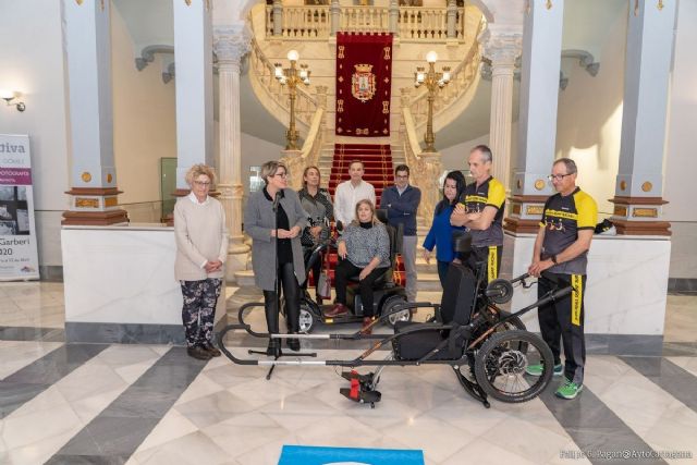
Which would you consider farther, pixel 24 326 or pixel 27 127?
pixel 27 127

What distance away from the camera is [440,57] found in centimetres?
1584

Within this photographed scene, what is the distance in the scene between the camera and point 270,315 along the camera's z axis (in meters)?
4.84

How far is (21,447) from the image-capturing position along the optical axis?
3402mm

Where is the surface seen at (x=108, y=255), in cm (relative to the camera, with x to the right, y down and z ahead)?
(-239, 23, 540)

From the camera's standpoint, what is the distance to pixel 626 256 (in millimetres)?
5219

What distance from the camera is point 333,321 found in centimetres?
559

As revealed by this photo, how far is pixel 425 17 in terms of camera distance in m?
16.4

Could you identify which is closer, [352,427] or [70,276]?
[352,427]

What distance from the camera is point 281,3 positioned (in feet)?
52.5

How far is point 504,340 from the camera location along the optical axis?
3.79 meters

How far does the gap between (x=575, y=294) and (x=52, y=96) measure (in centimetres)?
831

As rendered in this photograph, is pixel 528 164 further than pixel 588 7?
No

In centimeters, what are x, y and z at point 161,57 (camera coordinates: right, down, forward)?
(-397, -373, 1155)

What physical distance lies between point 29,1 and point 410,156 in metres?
7.35

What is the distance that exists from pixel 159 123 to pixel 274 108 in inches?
103

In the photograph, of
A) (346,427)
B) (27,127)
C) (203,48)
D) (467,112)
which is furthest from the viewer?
(467,112)

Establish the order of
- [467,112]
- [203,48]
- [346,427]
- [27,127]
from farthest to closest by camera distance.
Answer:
[467,112] → [27,127] → [203,48] → [346,427]

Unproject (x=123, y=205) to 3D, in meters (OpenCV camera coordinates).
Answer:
(-4.26, -0.52, 10.30)

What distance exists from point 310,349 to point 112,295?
2.06m

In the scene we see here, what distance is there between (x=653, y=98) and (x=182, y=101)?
15.1ft

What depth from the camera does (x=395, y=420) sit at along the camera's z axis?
149 inches

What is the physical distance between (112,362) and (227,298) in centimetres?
254
